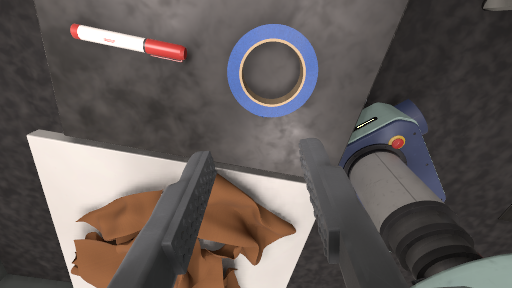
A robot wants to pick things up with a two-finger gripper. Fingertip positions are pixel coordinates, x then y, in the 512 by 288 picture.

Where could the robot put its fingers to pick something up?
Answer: [[222, 82], [253, 76]]

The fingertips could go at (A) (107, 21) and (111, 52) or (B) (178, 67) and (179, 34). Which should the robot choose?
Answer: A

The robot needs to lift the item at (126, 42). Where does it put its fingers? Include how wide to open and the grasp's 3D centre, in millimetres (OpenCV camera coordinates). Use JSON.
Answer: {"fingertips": [[132, 24], [134, 58]], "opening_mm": 40, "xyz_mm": [-156, -129, 290]}

